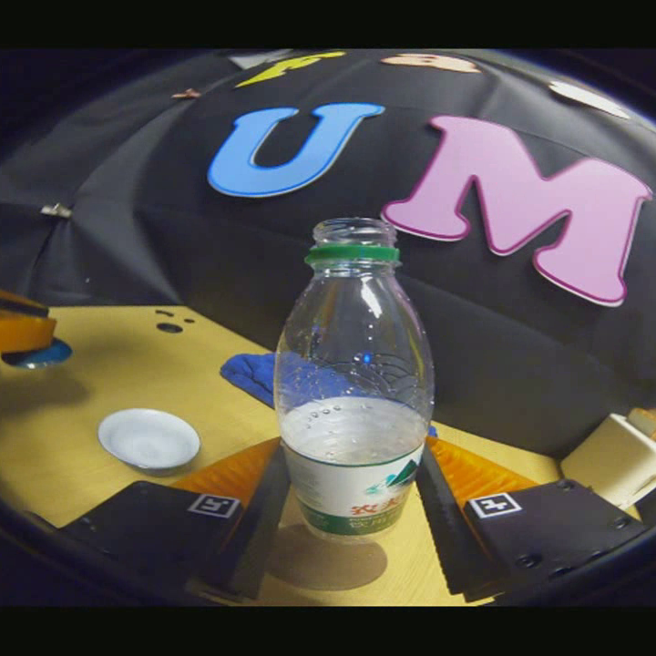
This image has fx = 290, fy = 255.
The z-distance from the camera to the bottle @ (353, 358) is 9.7 cm.
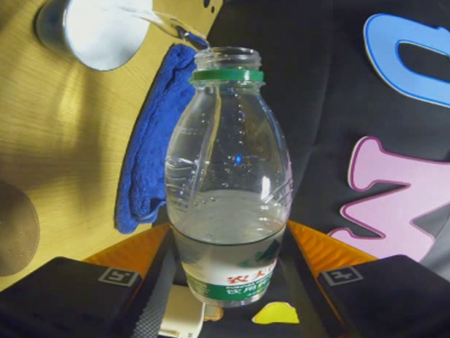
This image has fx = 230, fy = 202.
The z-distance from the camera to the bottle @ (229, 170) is 10.0 cm.
